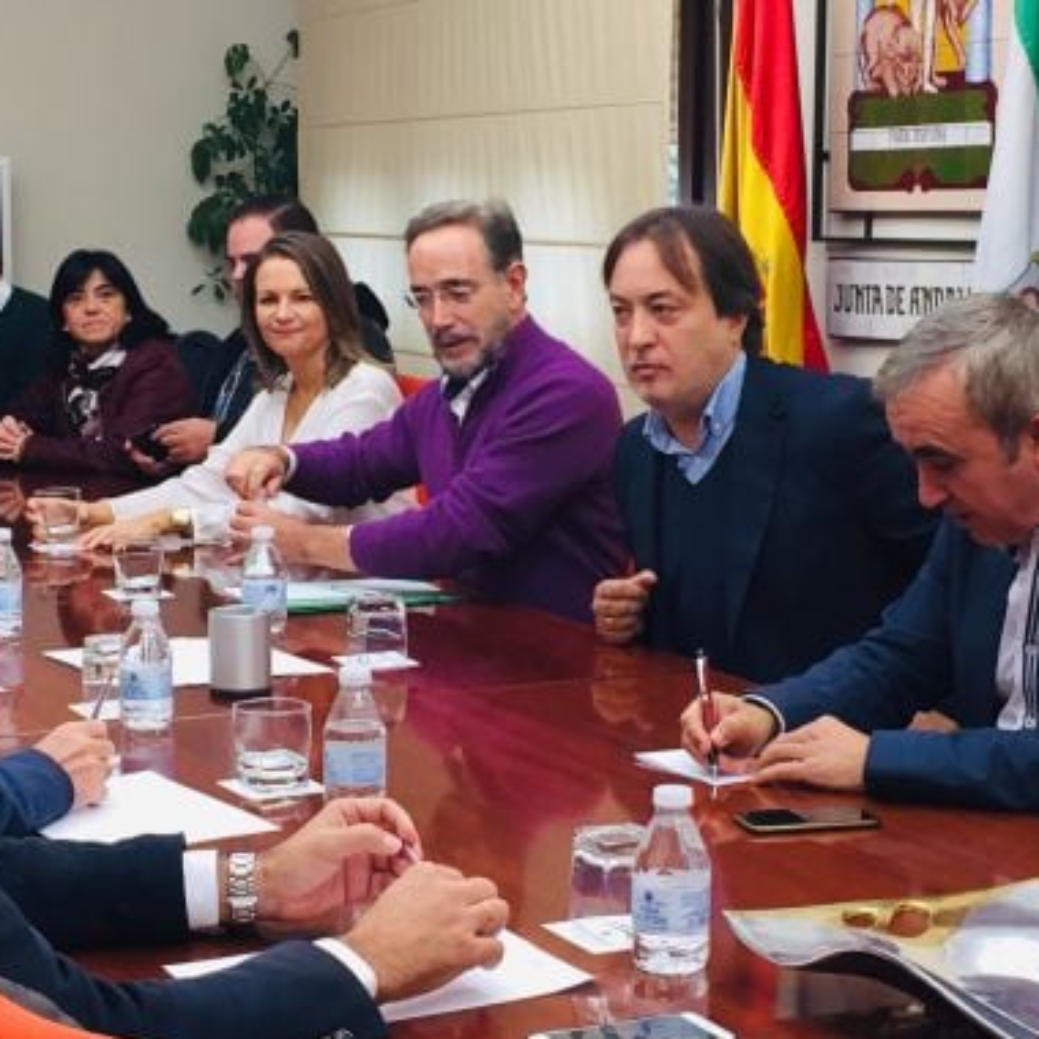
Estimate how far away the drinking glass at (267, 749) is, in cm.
263.3
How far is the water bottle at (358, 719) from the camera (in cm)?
256.4
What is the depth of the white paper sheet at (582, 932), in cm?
204.5
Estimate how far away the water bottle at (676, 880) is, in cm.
192.1
